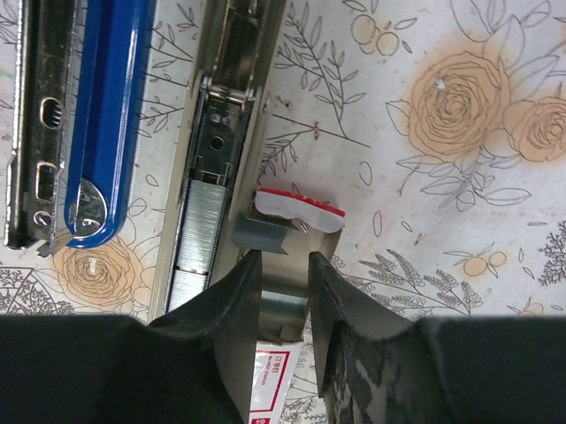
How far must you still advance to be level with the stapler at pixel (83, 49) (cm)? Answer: Looks like 2.1 cm.
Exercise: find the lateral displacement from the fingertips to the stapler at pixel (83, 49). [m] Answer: Looks like 0.059 m left.
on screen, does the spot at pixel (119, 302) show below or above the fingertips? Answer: The spot at pixel (119, 302) appears below the fingertips in the photo.
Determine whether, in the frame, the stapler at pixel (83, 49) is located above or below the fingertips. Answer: In the frame, the stapler at pixel (83, 49) is above the fingertips.
